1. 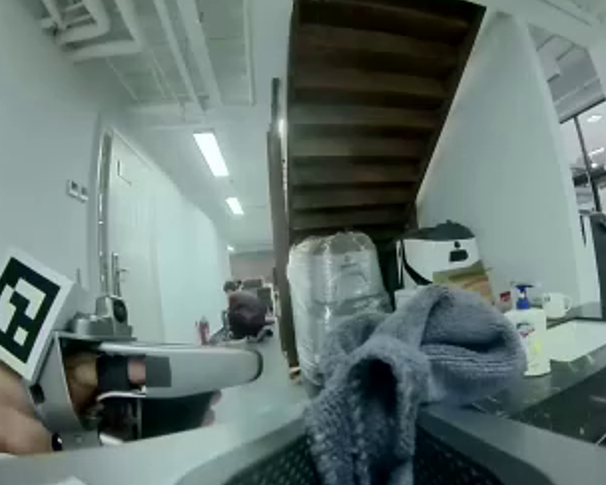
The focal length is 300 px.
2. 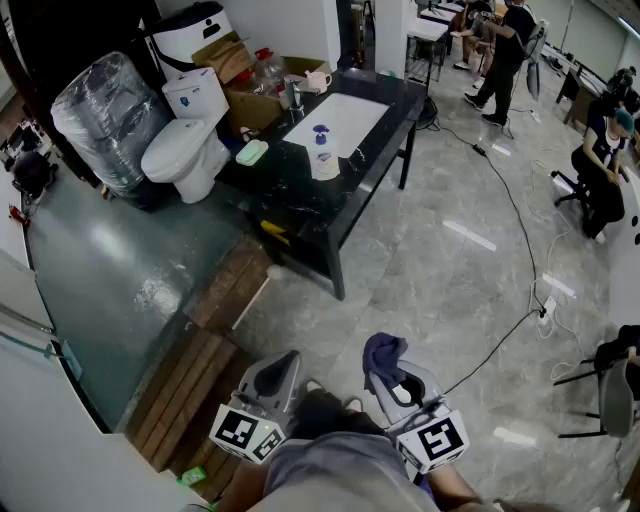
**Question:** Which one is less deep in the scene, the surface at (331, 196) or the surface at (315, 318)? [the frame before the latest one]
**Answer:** The surface at (315, 318) is nearer.

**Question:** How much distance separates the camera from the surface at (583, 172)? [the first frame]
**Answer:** Looks like 5.12 m.

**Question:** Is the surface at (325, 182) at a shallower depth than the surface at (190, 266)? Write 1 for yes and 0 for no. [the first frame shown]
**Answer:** 1

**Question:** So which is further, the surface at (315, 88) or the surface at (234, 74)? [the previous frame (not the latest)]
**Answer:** The surface at (234, 74), it's more distant.

